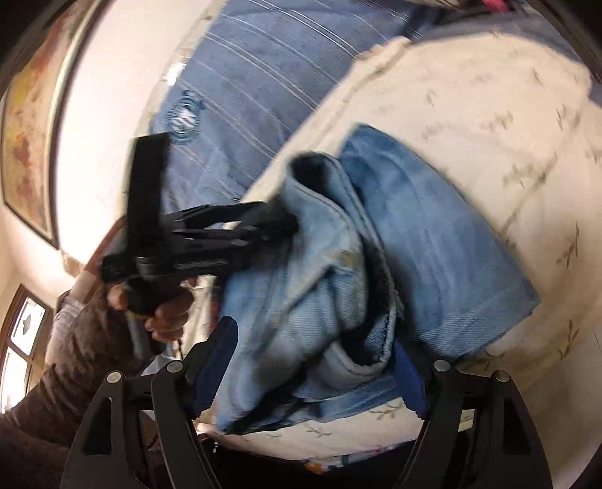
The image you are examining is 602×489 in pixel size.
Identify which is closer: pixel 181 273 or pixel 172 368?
pixel 172 368

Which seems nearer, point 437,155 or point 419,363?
point 419,363

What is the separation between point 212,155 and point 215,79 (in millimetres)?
203

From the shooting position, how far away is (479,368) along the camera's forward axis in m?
0.08

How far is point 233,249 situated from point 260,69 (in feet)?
1.49

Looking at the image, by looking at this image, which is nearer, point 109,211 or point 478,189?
point 478,189

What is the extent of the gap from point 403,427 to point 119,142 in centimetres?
123.4

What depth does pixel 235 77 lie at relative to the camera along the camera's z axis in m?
0.39

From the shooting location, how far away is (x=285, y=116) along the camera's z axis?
0.43 m

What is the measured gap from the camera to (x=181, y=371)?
0.07 meters

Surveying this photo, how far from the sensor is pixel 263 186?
45.4cm

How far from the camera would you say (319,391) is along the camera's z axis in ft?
0.34

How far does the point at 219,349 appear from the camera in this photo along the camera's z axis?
90 millimetres

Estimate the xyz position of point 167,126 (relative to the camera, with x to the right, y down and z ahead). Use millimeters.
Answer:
(-390, -367, 501)

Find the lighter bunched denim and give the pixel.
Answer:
(338,282)

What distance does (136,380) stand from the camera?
0.06 meters

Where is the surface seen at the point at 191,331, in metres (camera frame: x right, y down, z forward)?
(-0.267, 0.181, 0.483)

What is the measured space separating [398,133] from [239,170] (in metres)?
0.43
